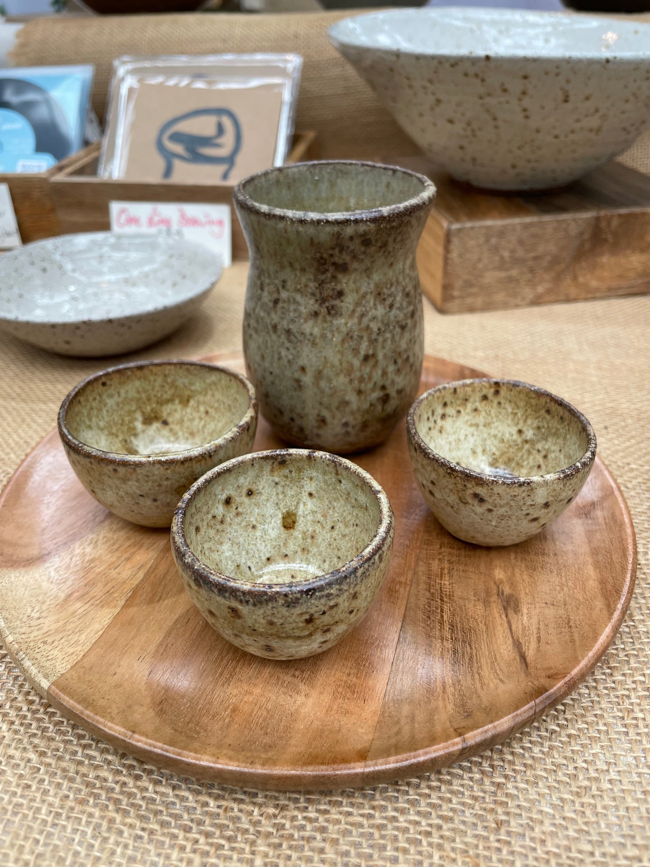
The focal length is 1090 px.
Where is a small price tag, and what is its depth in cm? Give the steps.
Pixel: (177, 222)
Opposite edges: (110, 211), (230, 231)
Span in pixels = sqrt((230 - 110)**2 + (231 - 211)**2) = 122 px
Physical span ~ 7.2 cm
Depth = focal length * physical span / span in pixels = 1090 * 7.2 / 122 = 64.3 cm
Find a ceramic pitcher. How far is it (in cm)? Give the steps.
Pixel: (334, 299)
Opposite edges: (332, 164), (334, 450)
Span in pixels = sqrt((334 - 332)**2 + (450 - 164)**2) = 286 px
Physical span ~ 11.6 cm
Depth = focal length * physical span / span in pixels = 1090 * 11.6 / 286 = 44.2 cm
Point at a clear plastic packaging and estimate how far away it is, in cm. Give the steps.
Pixel: (199, 116)
Opposite edges: (105, 135), (295, 99)
Span in pixels = sqrt((295 - 105)**2 + (135 - 99)**2) = 193 px
Physical span ~ 12.0 cm
Depth = focal length * physical span / span in pixels = 1090 * 12.0 / 193 = 67.8 cm
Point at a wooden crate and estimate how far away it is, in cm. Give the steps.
Pixel: (100, 191)
Opposite edges: (56, 199), (316, 158)
Span in pixels = sqrt((316 - 56)**2 + (199 - 158)**2) = 263 px
Physical span ~ 15.6 cm
Depth = focal length * physical span / span in pixels = 1090 * 15.6 / 263 = 64.7 cm
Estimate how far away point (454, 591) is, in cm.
41.1
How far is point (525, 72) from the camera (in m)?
0.525
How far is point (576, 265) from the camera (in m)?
0.604
